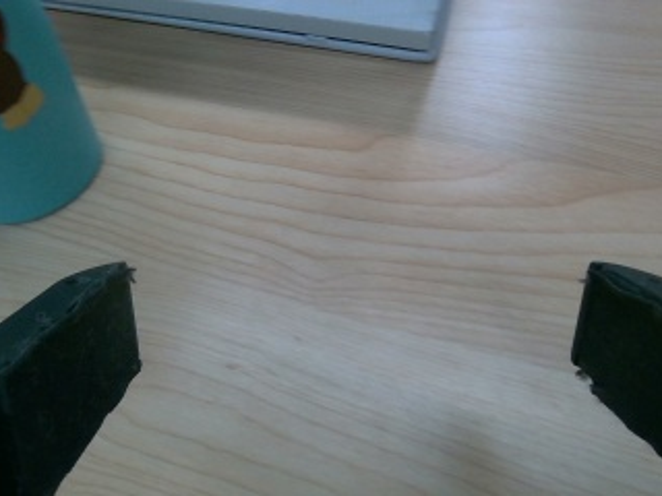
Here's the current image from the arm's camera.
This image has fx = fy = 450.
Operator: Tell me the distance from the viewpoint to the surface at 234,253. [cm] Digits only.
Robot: 15.9
